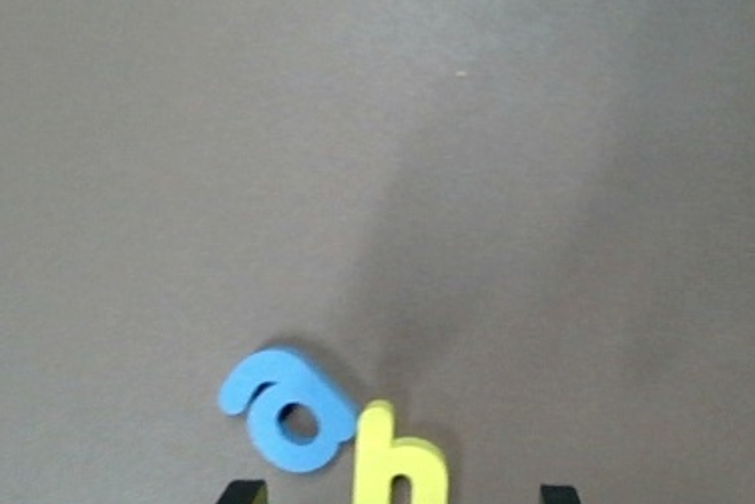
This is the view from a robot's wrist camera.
> Find the true width of the blue rounded letter. Reply in plain English.
To grasp the blue rounded letter, the gripper must open about 33 mm.
